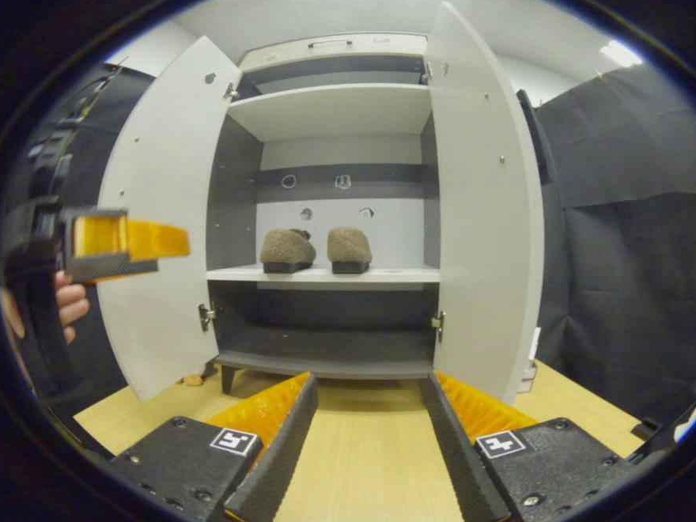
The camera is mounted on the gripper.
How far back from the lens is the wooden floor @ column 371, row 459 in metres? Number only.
0.284
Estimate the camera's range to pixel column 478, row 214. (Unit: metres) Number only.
0.250
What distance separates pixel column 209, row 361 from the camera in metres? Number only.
0.432
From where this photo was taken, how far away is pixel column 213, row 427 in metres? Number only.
0.070
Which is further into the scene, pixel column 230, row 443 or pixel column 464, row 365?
pixel column 464, row 365
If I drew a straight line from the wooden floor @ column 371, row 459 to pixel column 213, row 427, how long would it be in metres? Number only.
0.365
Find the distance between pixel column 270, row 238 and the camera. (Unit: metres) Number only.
0.439
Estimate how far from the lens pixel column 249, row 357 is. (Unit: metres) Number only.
0.471
